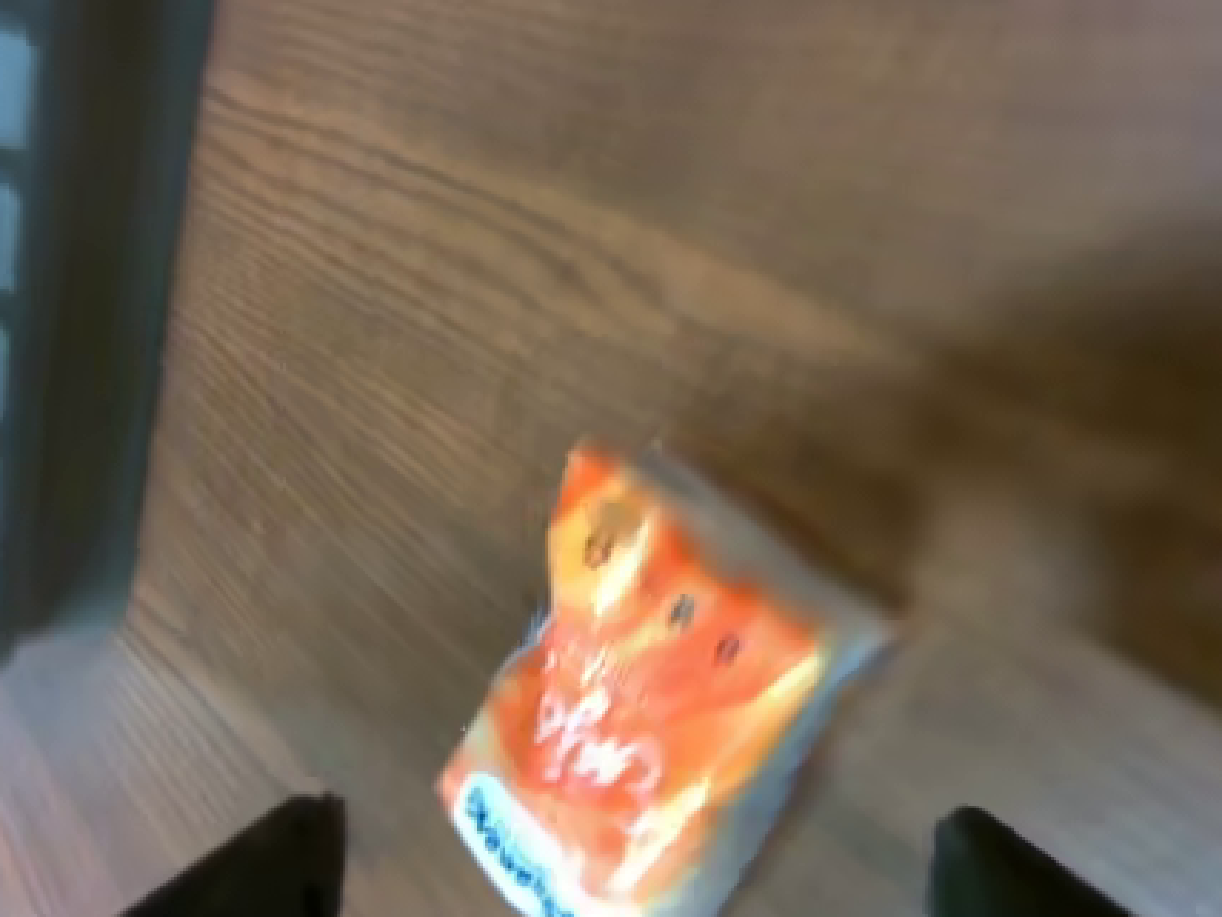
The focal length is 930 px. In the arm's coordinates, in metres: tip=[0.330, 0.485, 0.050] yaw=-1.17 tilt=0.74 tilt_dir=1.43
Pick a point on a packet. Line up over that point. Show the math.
Packet: pixel (649, 718)
Going straight down, the gripper lands at: (884, 718)
Offset right in the picture: about -0.023 m
Offset up in the picture: about 0.003 m
Picture right, in the arm's axes = (cos(yaw), sin(yaw)) = (cos(-1.17), sin(-1.17)) = (0.390, -0.921)
Picture up, in the arm's axes = (-sin(yaw), cos(yaw)) = (0.921, 0.390)
Move = offset right * picture right + offset up * picture up = -0.023 * (0.390, -0.921) + 0.003 * (0.921, 0.390) = (-0.006, 0.022) m
Target = tip + move = (0.330, 0.485) + (-0.006, 0.022) = (0.324, 0.507) m
Length of the move = sqrt((-0.006)^2 + 0.022^2) = 0.023 m
Lined up to begin with (within 0.02 m)? 0.023 >= 0.02, so no
